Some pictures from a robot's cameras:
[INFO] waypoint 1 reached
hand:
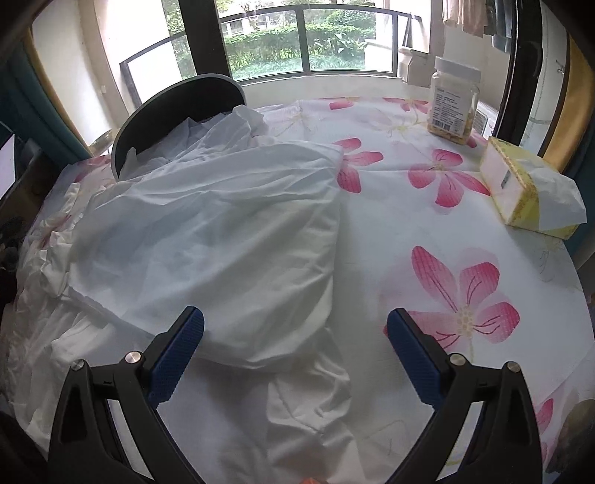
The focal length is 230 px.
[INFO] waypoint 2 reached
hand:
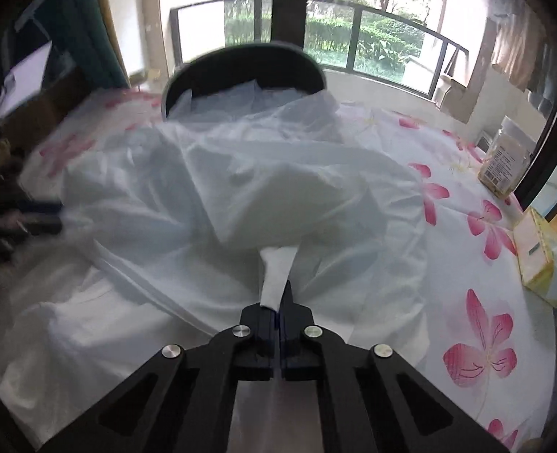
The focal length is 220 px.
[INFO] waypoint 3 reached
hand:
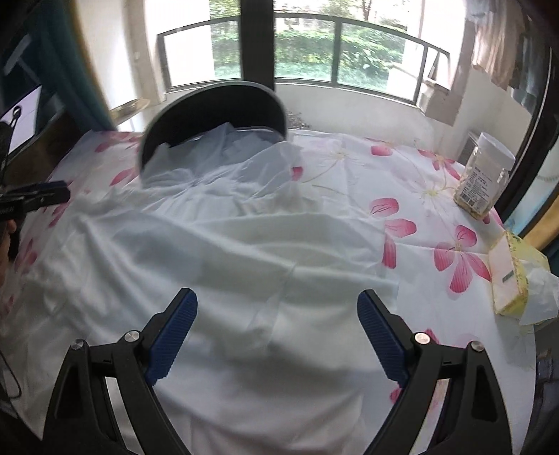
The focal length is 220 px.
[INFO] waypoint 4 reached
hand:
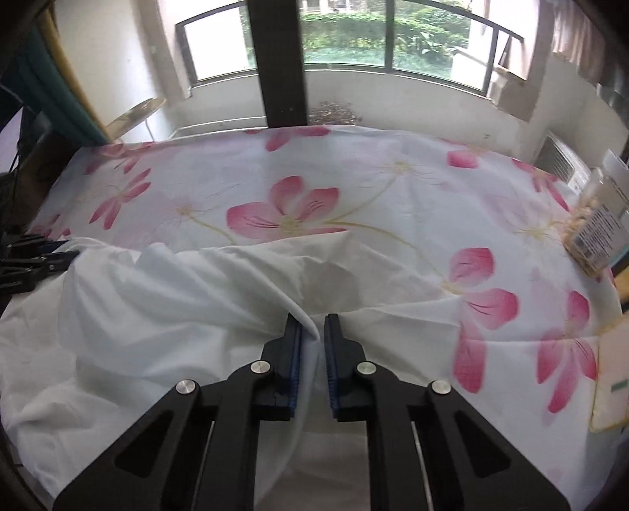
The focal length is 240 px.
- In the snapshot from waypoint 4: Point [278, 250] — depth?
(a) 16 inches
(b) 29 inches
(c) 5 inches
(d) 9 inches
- c
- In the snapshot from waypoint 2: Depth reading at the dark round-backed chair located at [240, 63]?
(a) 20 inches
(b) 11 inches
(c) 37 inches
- b
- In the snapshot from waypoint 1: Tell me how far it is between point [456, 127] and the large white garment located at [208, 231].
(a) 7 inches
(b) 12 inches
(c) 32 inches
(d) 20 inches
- b
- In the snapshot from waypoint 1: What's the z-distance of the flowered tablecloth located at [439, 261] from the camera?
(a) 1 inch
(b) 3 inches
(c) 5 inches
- c
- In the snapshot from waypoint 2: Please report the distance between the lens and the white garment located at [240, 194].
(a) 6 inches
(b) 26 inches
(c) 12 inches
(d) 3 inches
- a
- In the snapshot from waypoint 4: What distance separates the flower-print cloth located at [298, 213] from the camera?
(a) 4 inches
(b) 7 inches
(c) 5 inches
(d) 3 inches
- b
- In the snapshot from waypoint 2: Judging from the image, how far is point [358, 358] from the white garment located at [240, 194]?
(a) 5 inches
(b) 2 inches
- a
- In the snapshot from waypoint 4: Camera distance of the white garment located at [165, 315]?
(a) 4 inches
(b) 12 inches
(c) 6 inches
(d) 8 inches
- a
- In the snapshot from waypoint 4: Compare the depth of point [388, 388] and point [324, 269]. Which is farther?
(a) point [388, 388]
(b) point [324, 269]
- b
